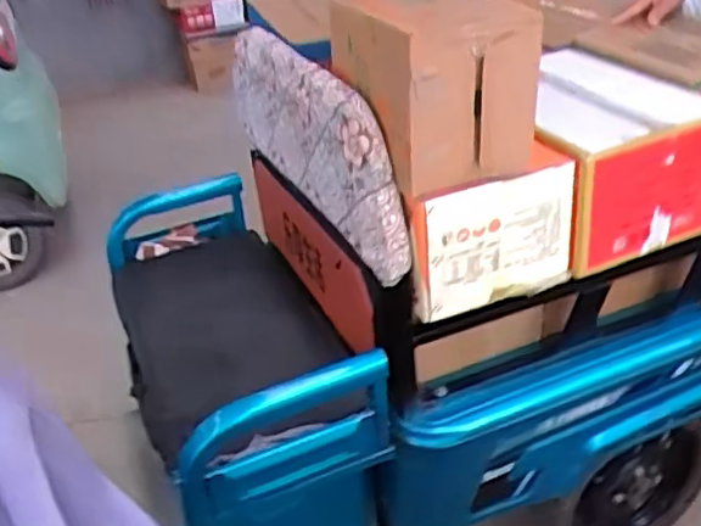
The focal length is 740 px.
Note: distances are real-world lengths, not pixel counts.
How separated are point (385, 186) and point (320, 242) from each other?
0.328 metres

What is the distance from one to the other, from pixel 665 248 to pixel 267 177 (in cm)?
77.7

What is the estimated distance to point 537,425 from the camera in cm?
125.3

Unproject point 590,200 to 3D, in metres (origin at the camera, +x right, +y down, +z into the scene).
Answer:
(0.357, -0.093, 1.098)

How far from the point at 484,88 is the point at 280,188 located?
2.033 ft

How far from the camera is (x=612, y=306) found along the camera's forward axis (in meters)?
1.388

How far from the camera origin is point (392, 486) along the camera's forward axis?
4.159 feet

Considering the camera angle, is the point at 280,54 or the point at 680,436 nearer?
the point at 280,54

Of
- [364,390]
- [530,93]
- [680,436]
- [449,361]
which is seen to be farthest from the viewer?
[680,436]

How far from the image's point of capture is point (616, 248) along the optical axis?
1145 millimetres

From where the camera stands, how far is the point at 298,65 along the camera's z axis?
3.754 feet

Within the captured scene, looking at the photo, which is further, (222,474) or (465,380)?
(465,380)

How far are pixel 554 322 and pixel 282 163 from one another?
56.8cm

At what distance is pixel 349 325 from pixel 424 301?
12.97 inches

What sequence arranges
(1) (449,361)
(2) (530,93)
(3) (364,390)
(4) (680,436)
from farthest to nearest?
(4) (680,436), (1) (449,361), (3) (364,390), (2) (530,93)

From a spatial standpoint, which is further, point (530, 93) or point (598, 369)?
point (598, 369)

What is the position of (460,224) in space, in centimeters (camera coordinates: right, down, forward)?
(15.3, -5.3, 102.4)

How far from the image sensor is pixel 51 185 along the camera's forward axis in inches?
105.23

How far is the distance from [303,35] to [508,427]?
85.4cm

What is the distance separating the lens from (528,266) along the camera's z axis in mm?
1100

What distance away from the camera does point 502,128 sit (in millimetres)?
974

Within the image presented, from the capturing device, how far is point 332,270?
131.2 centimetres

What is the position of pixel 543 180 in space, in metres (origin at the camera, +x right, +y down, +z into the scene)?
(0.272, -0.116, 1.043)
